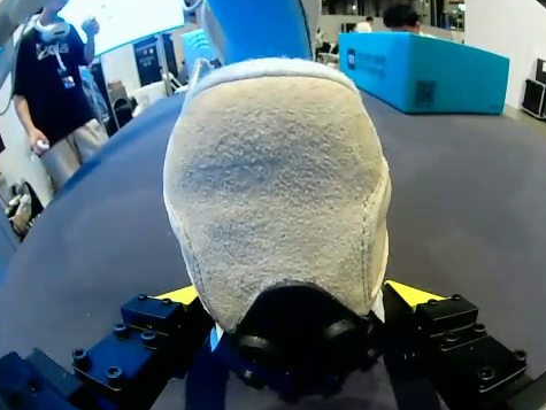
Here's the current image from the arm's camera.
Please report the distance between the lens and the spot at pixel (x=406, y=64). No need to be exact. Don't use digits.
thirty centimetres

Looking at this photo, what's the depth of the spot at pixel (x=481, y=129)? No need to be exact. Don't use digits.
twenty-eight centimetres

Is the gap between the camera and the spot at pixel (x=413, y=46) smaller than 10 centimetres? Reply YES or NO.
NO

Tell me the distance from the viewpoint to the spot at pixel (x=130, y=322). No need to be exact. Don't use digits.
seven centimetres

